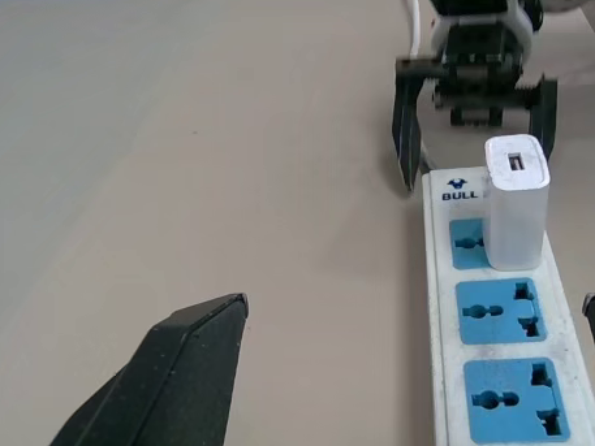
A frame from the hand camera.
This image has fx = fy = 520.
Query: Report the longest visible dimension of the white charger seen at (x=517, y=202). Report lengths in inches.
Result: 2.2
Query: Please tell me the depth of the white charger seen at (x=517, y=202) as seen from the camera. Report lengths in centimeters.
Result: 19.8
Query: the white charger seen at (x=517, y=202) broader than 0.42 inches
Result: Yes.
